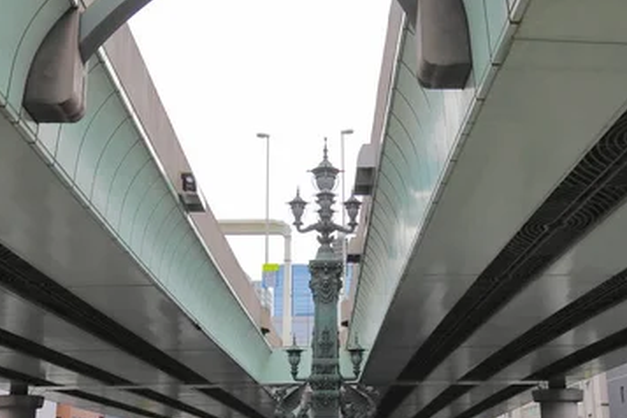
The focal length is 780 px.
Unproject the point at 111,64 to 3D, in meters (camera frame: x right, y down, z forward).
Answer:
(-2.66, -1.90, 10.53)

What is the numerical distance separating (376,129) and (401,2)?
6.47 metres

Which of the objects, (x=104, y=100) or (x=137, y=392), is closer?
(x=104, y=100)

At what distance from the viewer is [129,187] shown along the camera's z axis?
44.8ft

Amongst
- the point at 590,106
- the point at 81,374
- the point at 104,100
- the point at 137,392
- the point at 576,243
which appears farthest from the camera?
the point at 137,392

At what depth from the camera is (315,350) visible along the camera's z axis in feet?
57.0

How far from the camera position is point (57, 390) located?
110ft

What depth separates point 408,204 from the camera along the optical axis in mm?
14314

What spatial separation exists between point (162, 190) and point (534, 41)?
999 centimetres

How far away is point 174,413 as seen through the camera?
164 feet

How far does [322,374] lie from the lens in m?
17.3

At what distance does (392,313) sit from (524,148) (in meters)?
10.7

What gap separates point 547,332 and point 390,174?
10424 mm

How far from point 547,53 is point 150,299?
1283 cm

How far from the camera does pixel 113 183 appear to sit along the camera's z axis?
1276cm

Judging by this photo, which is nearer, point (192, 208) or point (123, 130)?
point (123, 130)

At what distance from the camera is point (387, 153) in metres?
13.9

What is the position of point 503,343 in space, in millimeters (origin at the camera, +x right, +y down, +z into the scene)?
(5860, 4148, 23677)

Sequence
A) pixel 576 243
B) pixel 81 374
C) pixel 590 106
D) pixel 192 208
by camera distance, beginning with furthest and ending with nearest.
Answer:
pixel 81 374, pixel 192 208, pixel 576 243, pixel 590 106

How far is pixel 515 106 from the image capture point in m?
8.19

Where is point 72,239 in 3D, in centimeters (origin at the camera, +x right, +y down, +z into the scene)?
(-401, 52, 1315)

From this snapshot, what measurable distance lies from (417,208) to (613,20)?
7052 millimetres

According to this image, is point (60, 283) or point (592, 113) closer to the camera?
point (592, 113)
